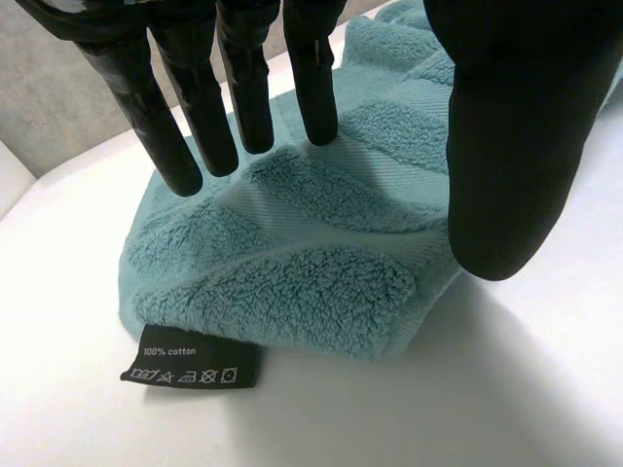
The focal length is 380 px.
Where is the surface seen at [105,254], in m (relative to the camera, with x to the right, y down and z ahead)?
(-0.172, 0.015, 0.317)

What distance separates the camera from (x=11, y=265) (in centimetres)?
37.1

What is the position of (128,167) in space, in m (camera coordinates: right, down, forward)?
(-0.239, -0.089, 0.493)

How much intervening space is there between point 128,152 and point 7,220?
0.18 m

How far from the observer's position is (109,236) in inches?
13.44

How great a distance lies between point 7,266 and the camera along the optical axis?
1.221ft

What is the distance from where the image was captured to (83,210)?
427 mm

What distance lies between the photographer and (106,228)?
14.21 inches

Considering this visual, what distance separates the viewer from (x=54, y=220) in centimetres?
43.5

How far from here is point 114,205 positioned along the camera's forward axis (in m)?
0.40

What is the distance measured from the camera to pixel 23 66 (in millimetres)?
592

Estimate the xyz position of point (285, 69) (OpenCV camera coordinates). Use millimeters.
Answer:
(-43, -271, 616)

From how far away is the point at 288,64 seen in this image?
0.63m

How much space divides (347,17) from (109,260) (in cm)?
60.9
